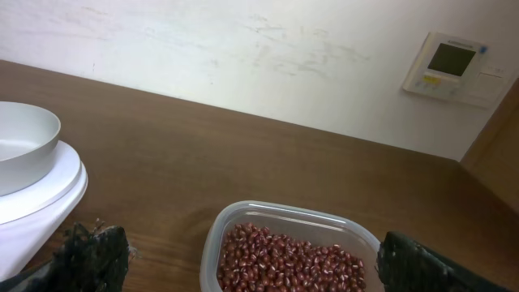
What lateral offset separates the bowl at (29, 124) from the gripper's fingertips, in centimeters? left: 25.5
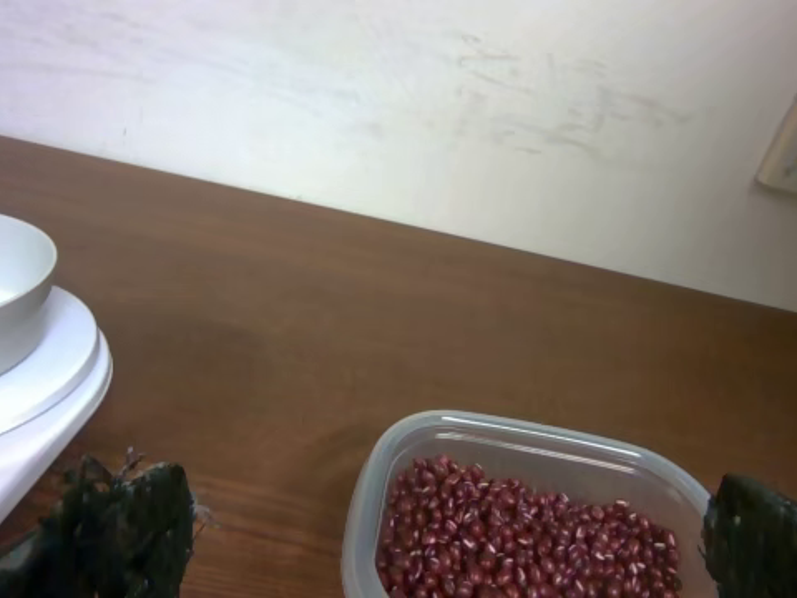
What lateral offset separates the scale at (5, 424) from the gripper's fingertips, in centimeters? left: 20.7
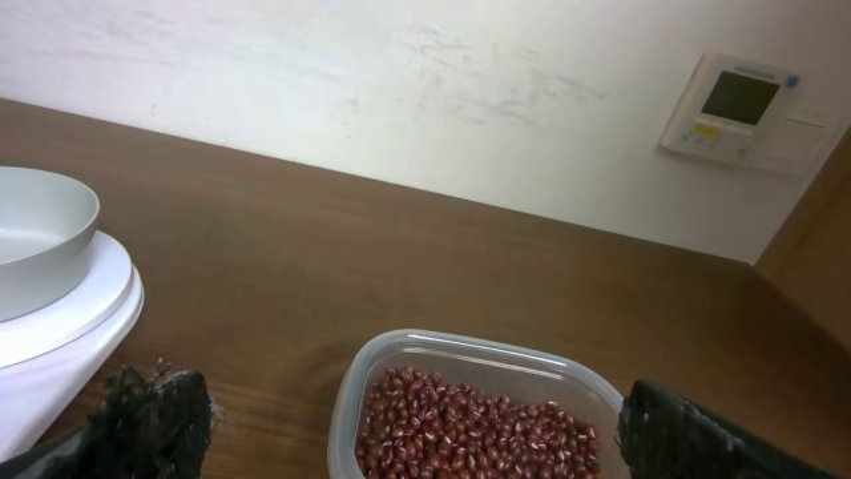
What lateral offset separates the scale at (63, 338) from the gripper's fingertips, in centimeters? left: 20.7
